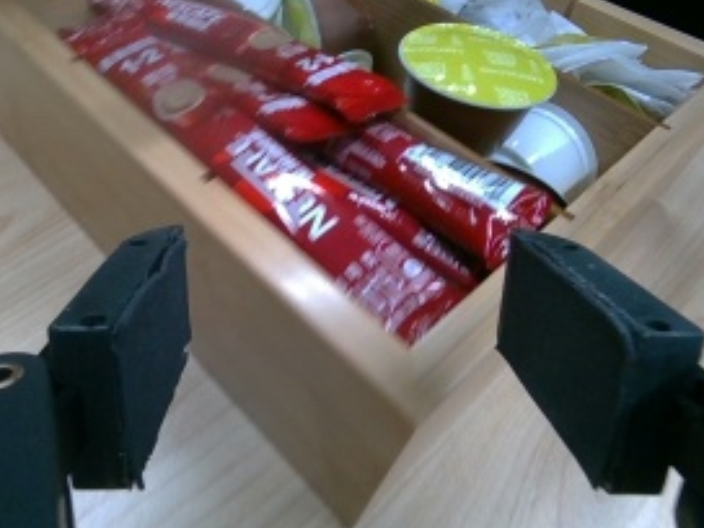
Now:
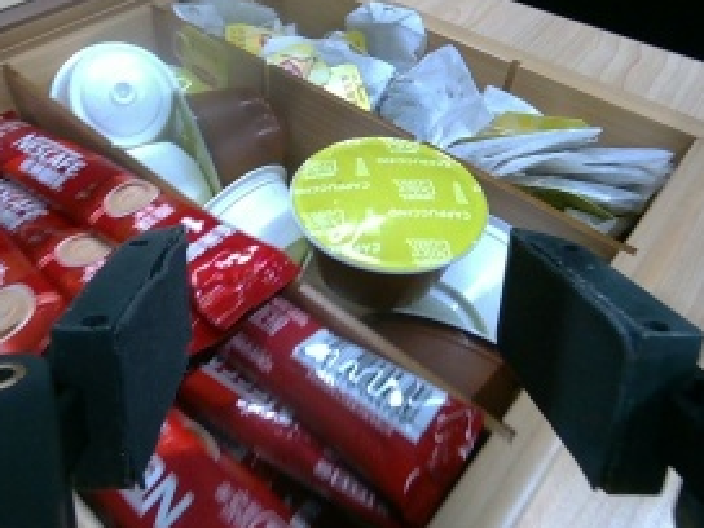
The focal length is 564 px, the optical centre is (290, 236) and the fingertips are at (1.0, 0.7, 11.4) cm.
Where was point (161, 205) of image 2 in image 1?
[297, 45]
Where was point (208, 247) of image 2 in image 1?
[339, 72]
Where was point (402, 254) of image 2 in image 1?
[491, 96]
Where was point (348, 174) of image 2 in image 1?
[445, 43]
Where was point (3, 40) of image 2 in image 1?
out of view
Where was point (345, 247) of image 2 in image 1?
[446, 86]
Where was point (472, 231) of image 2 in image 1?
[546, 90]
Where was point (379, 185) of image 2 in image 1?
[472, 52]
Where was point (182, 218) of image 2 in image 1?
[316, 54]
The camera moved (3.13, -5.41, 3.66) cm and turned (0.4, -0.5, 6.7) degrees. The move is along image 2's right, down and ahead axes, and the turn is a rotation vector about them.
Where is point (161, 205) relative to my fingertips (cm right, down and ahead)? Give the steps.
Match in image 1: (297, 45)
Lens distortion: small
Corrected for the turn = (297, 45) rotated by (-0.4, 0.5, -6.7) degrees = (280, 50)
Parallax in y = 50 - 205 = -155 px
Pixels from centre = 50 - 236 = -186 px
Depth = (focal length * move down - pixels from centre * move ahead) / parallax = (564 * (-5.41) - (-186) * 3.66) / (-155) = (-3051.24 - (-680.76)) / (-155) = -2370.48 / (-155) = 15.3 cm
Right of the camera = (x - centre x) * depth / focal length = (161 - 290) * 15.3 / 564 = -3.5 cm
Down from the camera = (y - centre y) * depth / focal length = (205 - 236) * 15.3 / 564 = -0.8 cm
From the fingertips = (right, down, depth) - fingertips = (-3.5, -0.8, 15.3) - (1.0, 0.7, 11.4) = (-4.5, -1.5, 3.9) cm
If I closed now, would that point be between the fingertips? no
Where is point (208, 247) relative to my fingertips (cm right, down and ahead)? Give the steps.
Match in image 1: (339, 72)
Lens distortion: small
Corrected for the turn = (339, 72) rotated by (-0.4, 0.5, -6.7) degrees = (325, 71)
Parallax in y = 71 - 247 = -176 px
Pixels from centre = 71 - 236 = -165 px
Depth = (focal length * move down - pixels from centre * move ahead) / parallax = (564 * (-5.41) - (-165) * 3.66) / (-176) = (-3051.24 - (-603.9)) / (-176) = -2447.34 / (-176) = 13.9 cm
Right of the camera = (x - centre x) * depth / focal length = (208 - 290) * 13.9 / 564 = -2.0 cm
Down from the camera = (y - centre y) * depth / focal length = (247 - 236) * 13.9 / 564 = 0.3 cm
From the fingertips = (right, down, depth) - fingertips = (-2.0, 0.3, 13.9) - (1.0, 0.7, 11.4) = (-3.0, -0.4, 2.5) cm
If I closed now, would that point be between the fingertips? no
